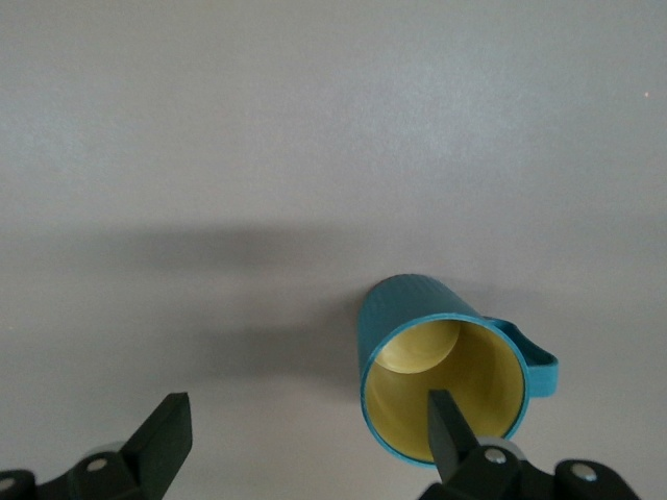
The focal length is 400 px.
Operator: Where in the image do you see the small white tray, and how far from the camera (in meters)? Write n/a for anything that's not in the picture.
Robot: n/a
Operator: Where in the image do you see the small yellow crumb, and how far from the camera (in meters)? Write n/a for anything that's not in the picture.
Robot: n/a
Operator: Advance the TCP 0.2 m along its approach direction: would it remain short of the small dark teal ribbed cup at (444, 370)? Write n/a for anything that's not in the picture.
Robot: No.
